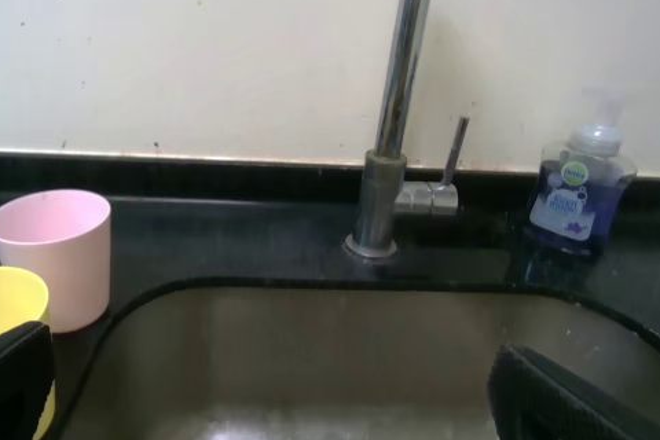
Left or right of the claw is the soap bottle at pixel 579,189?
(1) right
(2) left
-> (1)
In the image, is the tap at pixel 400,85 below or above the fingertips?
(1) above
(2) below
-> (1)
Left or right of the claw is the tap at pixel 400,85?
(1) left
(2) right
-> (2)
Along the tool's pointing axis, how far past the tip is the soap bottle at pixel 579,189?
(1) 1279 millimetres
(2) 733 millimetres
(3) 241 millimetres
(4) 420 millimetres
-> (3)
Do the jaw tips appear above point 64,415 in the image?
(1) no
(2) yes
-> (2)
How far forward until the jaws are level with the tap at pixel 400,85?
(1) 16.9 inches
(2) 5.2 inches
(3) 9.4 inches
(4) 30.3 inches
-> (3)
